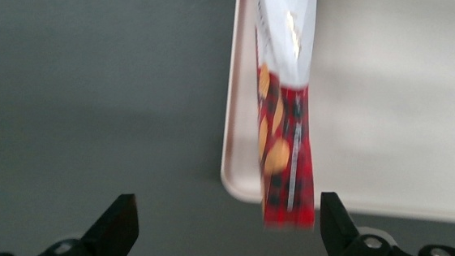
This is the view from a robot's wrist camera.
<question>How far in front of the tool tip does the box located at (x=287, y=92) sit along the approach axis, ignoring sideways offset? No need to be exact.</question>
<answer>8 cm</answer>
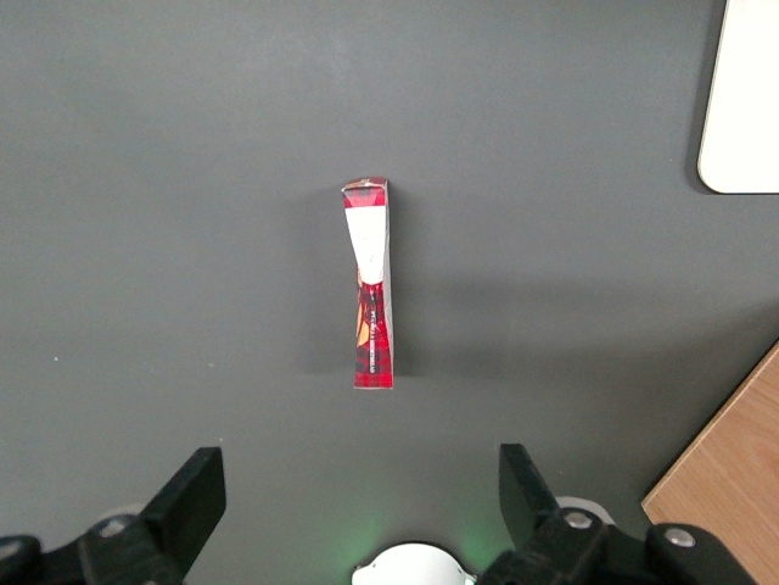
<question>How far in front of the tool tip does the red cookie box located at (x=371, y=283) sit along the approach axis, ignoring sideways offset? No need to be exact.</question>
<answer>31 cm</answer>
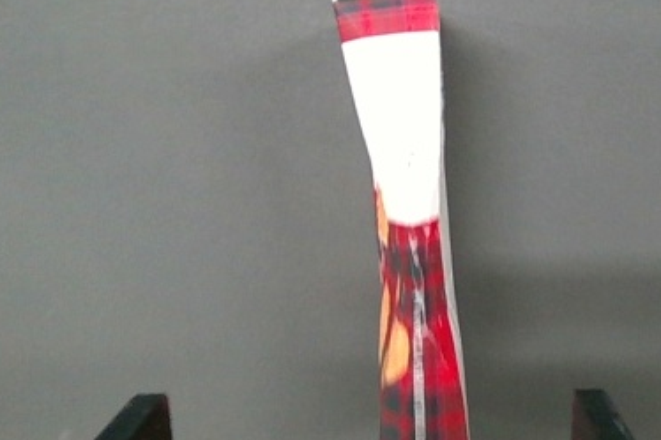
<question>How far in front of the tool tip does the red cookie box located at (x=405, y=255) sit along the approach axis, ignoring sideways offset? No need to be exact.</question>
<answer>12 cm</answer>
